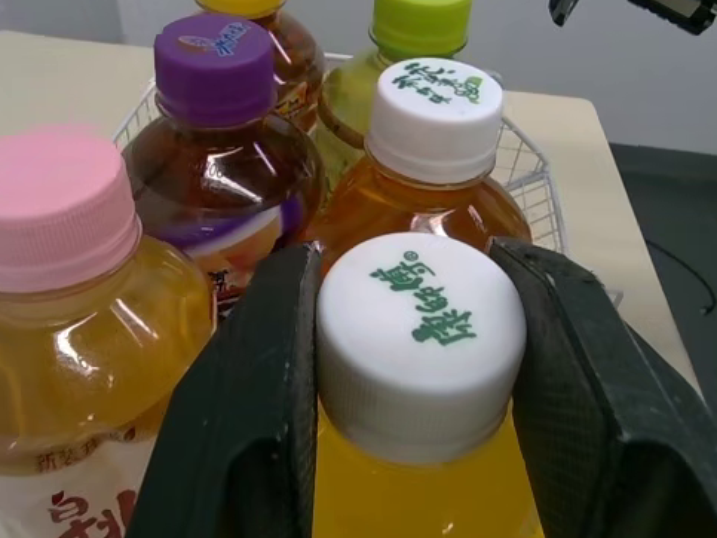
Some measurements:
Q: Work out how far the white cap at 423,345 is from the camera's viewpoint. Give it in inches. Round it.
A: 3 in
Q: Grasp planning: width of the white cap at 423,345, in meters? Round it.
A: 0.03 m
